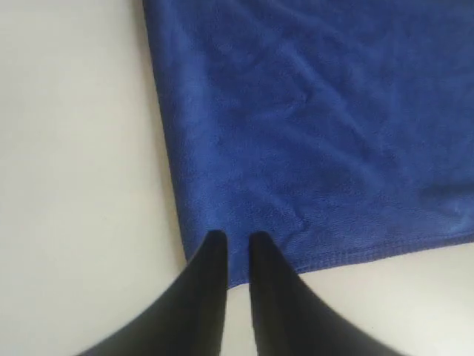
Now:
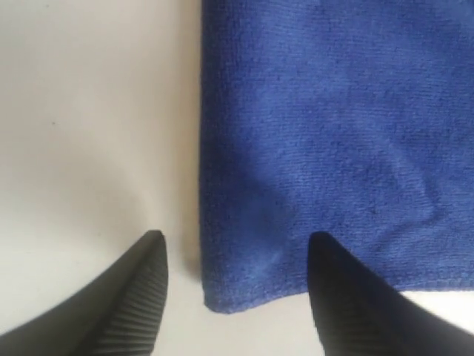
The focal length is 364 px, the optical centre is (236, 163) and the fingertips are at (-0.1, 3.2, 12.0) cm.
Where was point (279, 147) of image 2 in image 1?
[215, 206]
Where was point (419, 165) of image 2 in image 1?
[288, 202]
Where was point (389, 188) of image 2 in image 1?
[276, 216]
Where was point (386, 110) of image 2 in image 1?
[264, 179]
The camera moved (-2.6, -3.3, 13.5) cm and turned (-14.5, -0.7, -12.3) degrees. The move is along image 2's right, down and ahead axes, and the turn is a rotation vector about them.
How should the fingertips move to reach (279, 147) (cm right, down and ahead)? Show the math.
Match in image 1: (215, 206)
Lens distortion: small
Without the rotation = (215, 206) rotated by (14.5, 0.7, 12.3) degrees = (221, 109)
Parallax in x = 221 - 279 = -58 px
Pixels from centre = 221 - 236 = -15 px
Depth = (focal length * move right - pixels from centre * move ahead) / parallax = (364 * (-2.6) - (-15) * 13.5) / (-58) = (-946.4 - (-202.5)) / (-58) = -743.9 / (-58) = 12.8 cm
Right of the camera = (x - centre x) * depth / focal length = (279 - 236) * 12.8 / 364 = 1.5 cm
Down from the camera = (y - centre y) * depth / focal length = (147 - 163) * 12.8 / 364 = -0.6 cm
Offset = (right, down, depth) - fingertips = (1.5, -0.6, 12.8) - (-0.1, 3.2, 12.0) = (1.6, -3.8, 0.8) cm
Would closing now pinch that exact spot? no
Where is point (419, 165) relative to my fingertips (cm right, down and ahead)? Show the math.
Match in image 1: (288, 202)
Lens distortion: small
Without the rotation = (288, 202) rotated by (14.5, 0.7, 12.3) degrees = (293, 121)
Parallax in x = 293 - 419 = -126 px
Pixels from centre = 293 - 236 = 57 px
Depth = (focal length * move right - pixels from centre * move ahead) / parallax = (364 * (-2.6) - 57 * 13.5) / (-126) = (-946.4 - 769.5) / (-126) = -1715.9 / (-126) = 13.6 cm
Right of the camera = (x - centre x) * depth / focal length = (419 - 236) * 13.6 / 364 = 6.8 cm
Down from the camera = (y - centre y) * depth / focal length = (165 - 163) * 13.6 / 364 = 0.1 cm
Offset = (right, down, depth) - fingertips = (6.8, 0.1, 13.6) - (-0.1, 3.2, 12.0) = (6.9, -3.1, 1.6) cm
Would closing now pinch that exact spot? no
